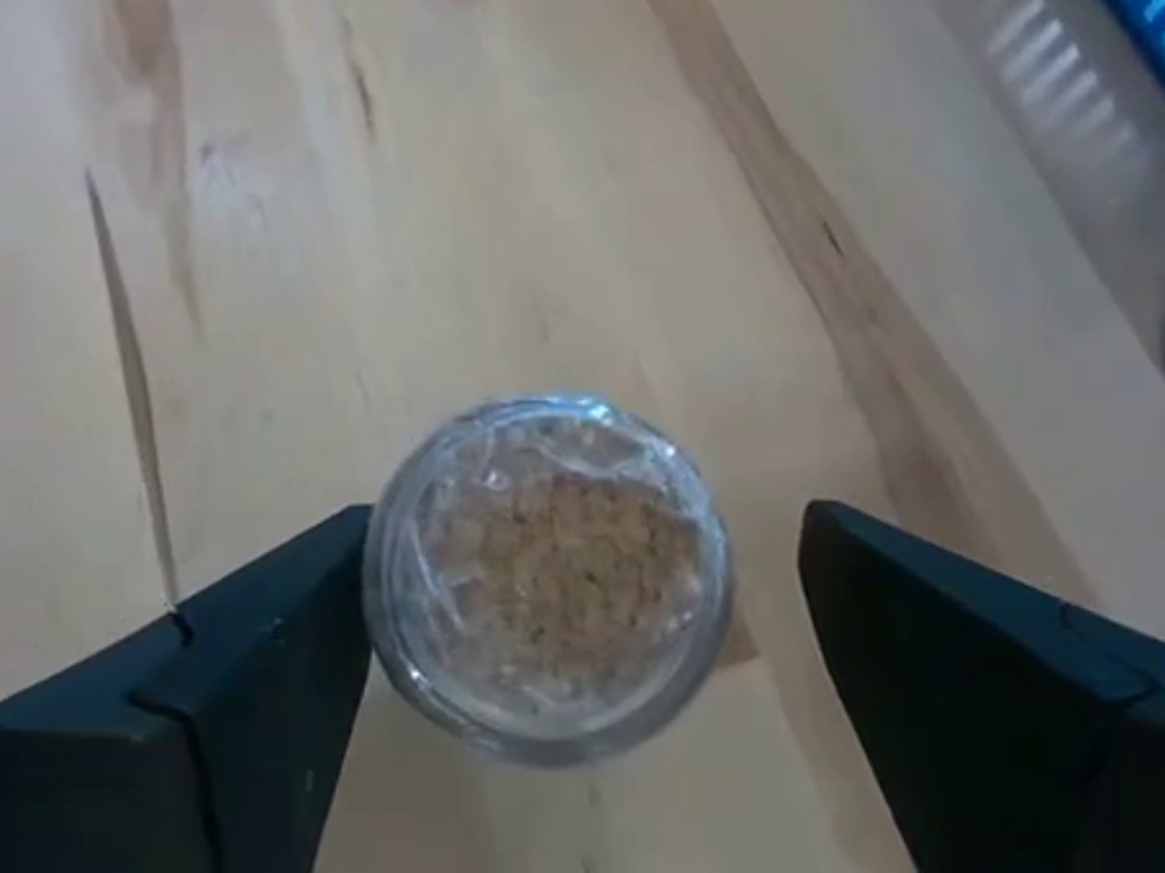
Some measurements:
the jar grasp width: 3.8 cm
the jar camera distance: 8.0 cm
